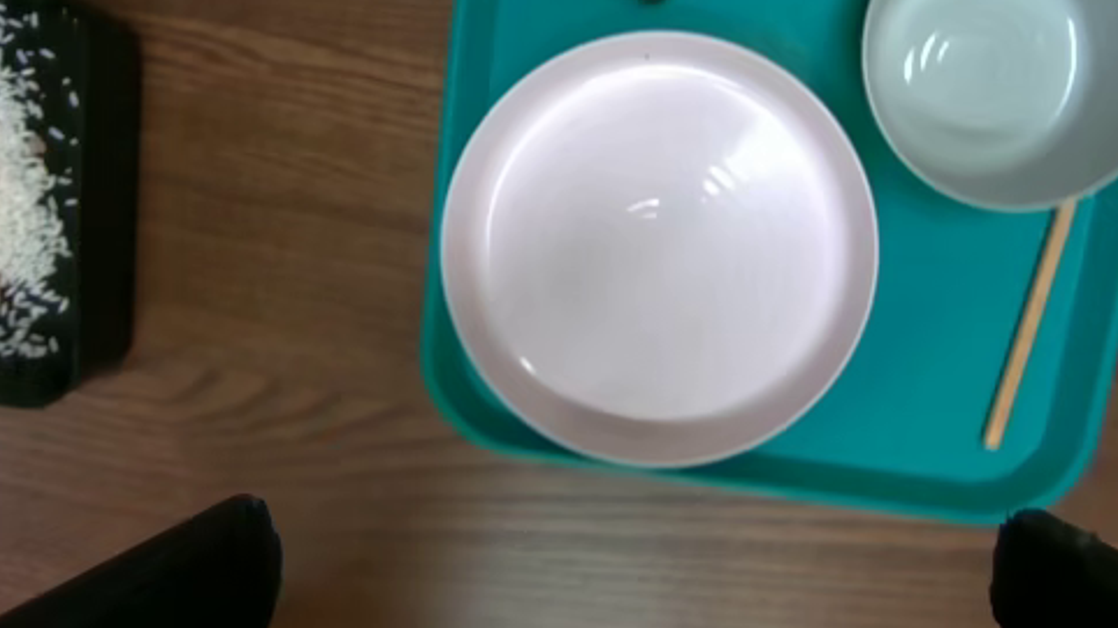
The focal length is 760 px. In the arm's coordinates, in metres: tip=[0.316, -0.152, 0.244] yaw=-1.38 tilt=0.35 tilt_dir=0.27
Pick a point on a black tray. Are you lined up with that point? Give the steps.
Black tray: at (89, 40)
Going straight down, the gripper lands at: (653, 291)
Error right in the image ≈ -0.236 m
Error up in the image ≈ 0.104 m
Image right, in the arm's axes = (cos(yaw), sin(yaw)) = (cos(-1.38), sin(-1.38)) = (0.190, -0.982)
Image up, in the arm's axes = (-sin(yaw), cos(yaw)) = (0.982, 0.190)
Move = error right × image right + error up × image up = -0.236 × (0.190, -0.982) + 0.104 × (0.982, 0.190) = (0.057, 0.252) m
Target = tip + move = (0.316, -0.152) + (0.057, 0.252) = (0.373, 0.100) m
Distance to move = √(0.057² + 0.252²) = 0.258 m
Lined up (within 0.02 m)? 0.258 ≥ 0.02, so no
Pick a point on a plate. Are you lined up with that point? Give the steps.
Plate: at (662, 253)
Going straight down, the gripper lands at: (653, 291)
Error right in the image ≈ 0.003 m
Error up in the image ≈ 0.017 m
Image right, in the arm's axes = (cos(yaw), sin(yaw)) = (cos(-1.38), sin(-1.38)) = (0.190, -0.982)
Image up, in the arm's axes = (-sin(yaw), cos(yaw)) = (0.982, 0.190)
Move = error right × image right + error up × image up = 0.003 × (0.190, -0.982) + 0.017 × (0.982, 0.190) = (0.017, 0.000) m
Target = tip + move = (0.316, -0.152) + (0.017, 0.000) = (0.333, -0.152) m
Distance to move = √(0.017² + 0.000²) = 0.017 m
Lined up (within 0.02 m)? 0.017 < 0.02, so yes
